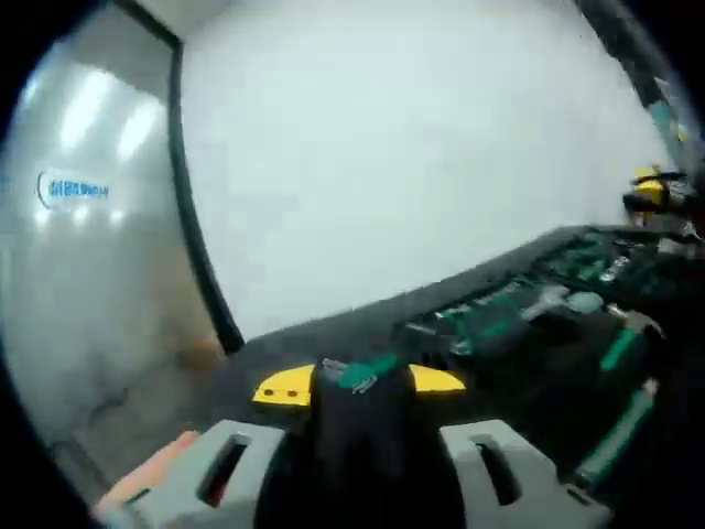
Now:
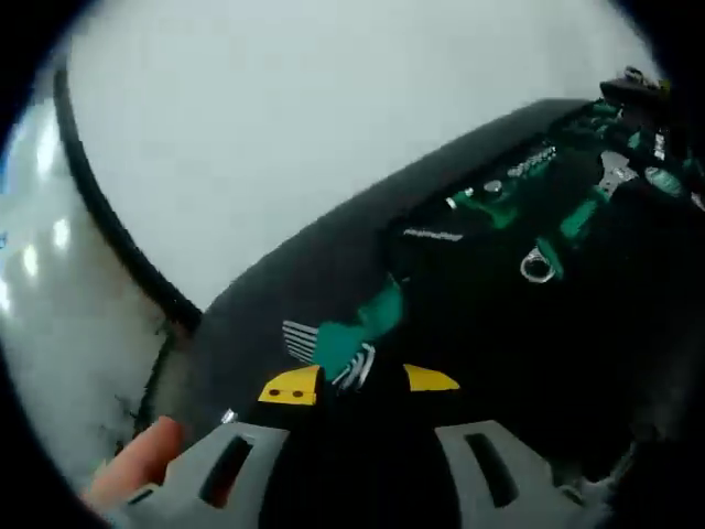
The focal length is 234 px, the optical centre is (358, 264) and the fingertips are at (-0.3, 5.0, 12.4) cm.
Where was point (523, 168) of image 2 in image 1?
[489, 298]
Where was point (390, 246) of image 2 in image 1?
[398, 335]
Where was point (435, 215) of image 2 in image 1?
[427, 320]
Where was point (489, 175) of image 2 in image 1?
[467, 301]
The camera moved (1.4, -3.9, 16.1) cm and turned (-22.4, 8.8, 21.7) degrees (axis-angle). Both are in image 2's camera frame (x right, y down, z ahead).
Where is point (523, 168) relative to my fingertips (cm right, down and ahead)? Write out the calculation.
Same point in image 1: (489, 298)
Lens distortion: too large to triangulate
Depth ~ 16.1 cm
Right of the camera ~ 15.2 cm
Down from the camera ~ -8.8 cm
From the fingertips = (right, down, depth) - fingertips = (15.2, -8.8, 16.1) - (-0.3, 5.0, 12.4) = (15.5, -13.8, 3.7) cm
Is that point where the fingertips would close? no
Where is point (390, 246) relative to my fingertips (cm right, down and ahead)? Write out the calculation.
Same point in image 1: (398, 335)
Lens distortion: too large to triangulate
Depth ~ 18.7 cm
Right of the camera = (x - centre x) * depth / focal length = (390 - 358) * 18.7 / 234 = 2.6 cm
Down from the camera = (y - centre y) * depth / focal length = (246 - 264) * 18.7 / 234 = -1.4 cm
From the fingertips = (right, down, depth) - fingertips = (2.6, -1.4, 18.7) - (-0.3, 5.0, 12.4) = (2.9, -6.4, 6.3) cm
Is that point where the fingertips would close? no
